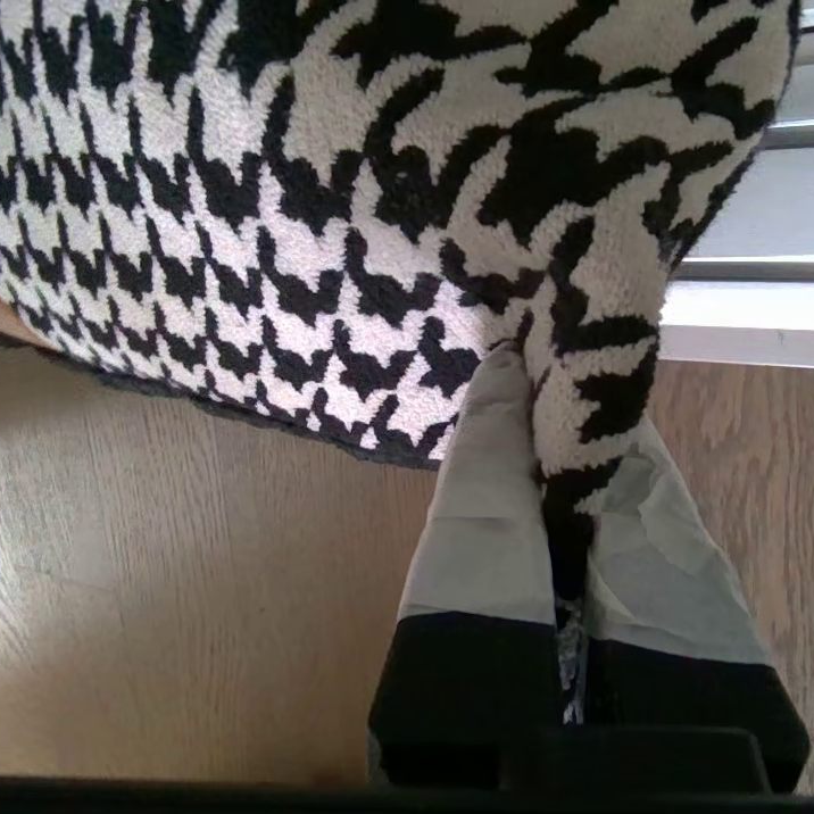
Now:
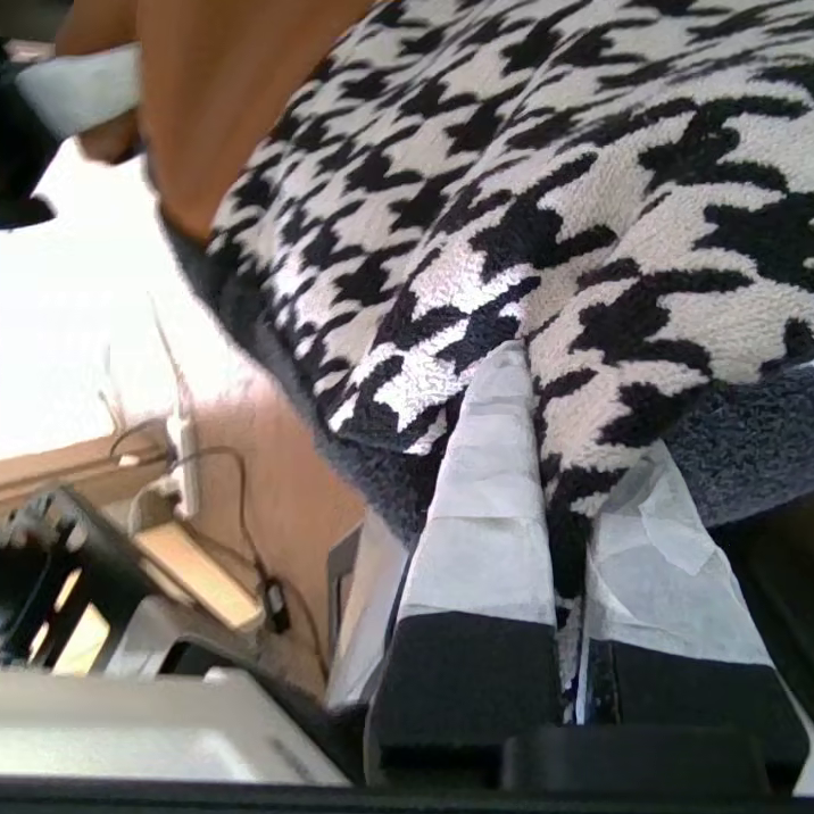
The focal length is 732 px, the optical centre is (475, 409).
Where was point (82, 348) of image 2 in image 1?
out of view
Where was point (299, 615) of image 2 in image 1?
out of view
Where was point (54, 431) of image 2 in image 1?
out of view
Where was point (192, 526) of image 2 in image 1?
out of view
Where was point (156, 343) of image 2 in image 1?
out of view
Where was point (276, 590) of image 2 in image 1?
out of view
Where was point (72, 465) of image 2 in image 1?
out of view
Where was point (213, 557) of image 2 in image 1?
out of view
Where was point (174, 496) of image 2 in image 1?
out of view
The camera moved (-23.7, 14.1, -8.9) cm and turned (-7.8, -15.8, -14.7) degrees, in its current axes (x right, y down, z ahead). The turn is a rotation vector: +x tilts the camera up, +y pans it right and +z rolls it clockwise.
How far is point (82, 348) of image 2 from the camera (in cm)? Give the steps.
In image 1: out of view, so can't triangulate
Depth: about 176.7 cm
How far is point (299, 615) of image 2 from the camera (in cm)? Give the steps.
In image 1: out of view, so can't triangulate
Depth: about 125.5 cm
